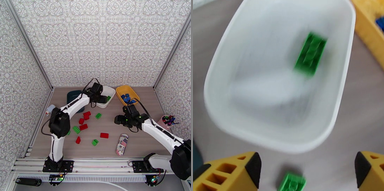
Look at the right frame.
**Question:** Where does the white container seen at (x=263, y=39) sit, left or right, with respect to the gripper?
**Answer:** Left.

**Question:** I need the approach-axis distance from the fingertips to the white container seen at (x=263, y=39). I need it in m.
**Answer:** ~0.176 meters.

